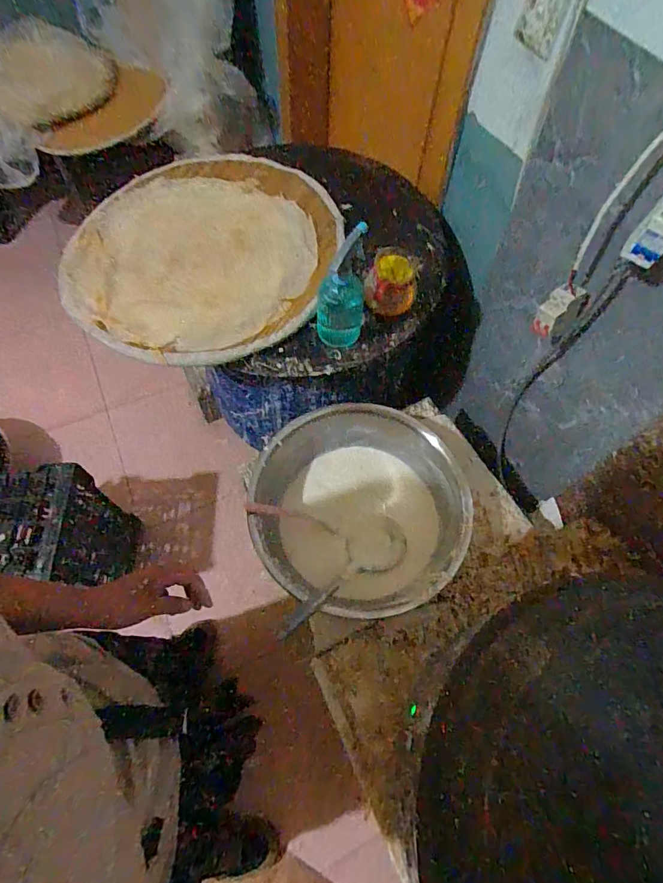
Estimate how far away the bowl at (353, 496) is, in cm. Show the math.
Edges: (246, 511), (474, 512)
Actual span ≈ 43.7 cm
Span in pixels = √((474 − 246)² + (512 − 511)²) = 228 px
Focal length ≈ 460 px
Distance = focal length × actual span / span in pixels = 460 × 43.7 / 228 = 88.2 cm
